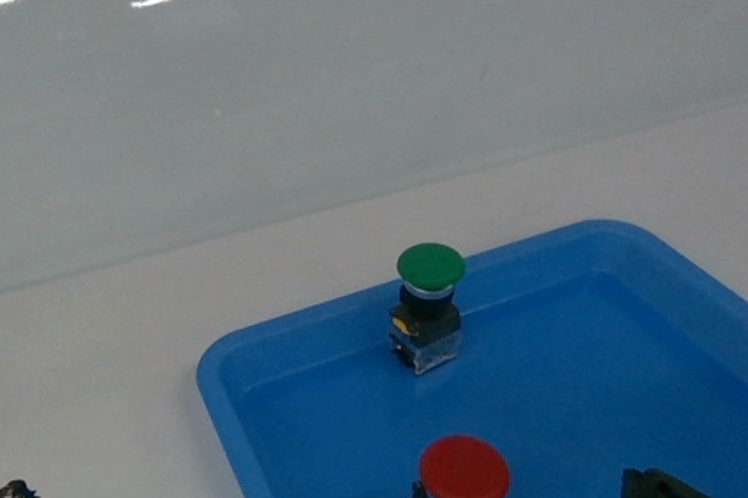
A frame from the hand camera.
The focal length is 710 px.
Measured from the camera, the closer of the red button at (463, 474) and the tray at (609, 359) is the red button.
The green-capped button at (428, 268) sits 396 millimeters from the camera.
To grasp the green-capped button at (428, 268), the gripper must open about 36 millimeters.
